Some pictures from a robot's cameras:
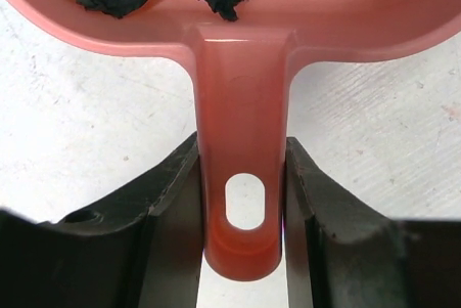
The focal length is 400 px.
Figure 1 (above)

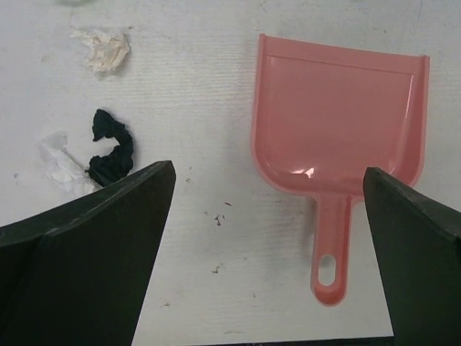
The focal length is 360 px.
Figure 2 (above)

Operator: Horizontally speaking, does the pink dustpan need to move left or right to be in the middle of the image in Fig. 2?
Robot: left
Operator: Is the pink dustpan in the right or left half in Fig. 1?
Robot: right
